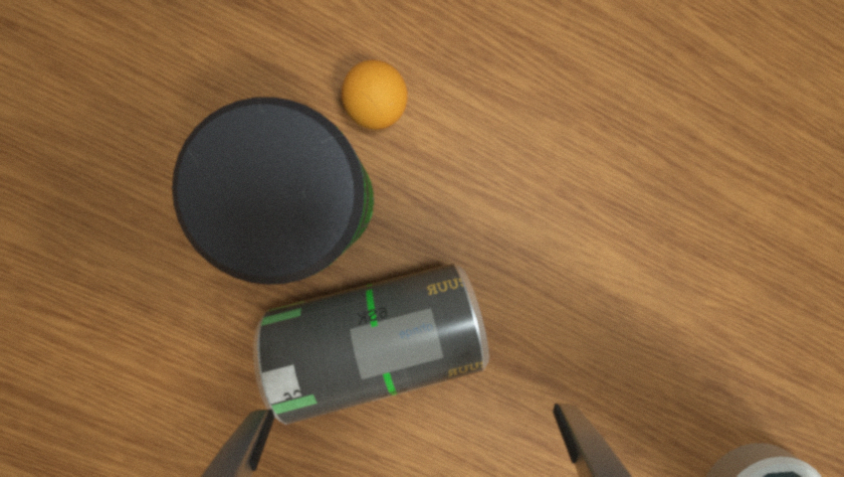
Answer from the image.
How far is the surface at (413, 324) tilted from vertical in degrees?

69

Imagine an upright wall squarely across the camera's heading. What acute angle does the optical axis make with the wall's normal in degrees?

84

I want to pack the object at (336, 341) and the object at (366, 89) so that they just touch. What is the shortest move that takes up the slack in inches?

4

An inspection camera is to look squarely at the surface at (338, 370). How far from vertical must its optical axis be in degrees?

1

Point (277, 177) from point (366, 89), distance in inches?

4

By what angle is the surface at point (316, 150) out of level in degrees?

0

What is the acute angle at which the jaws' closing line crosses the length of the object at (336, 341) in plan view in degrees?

13

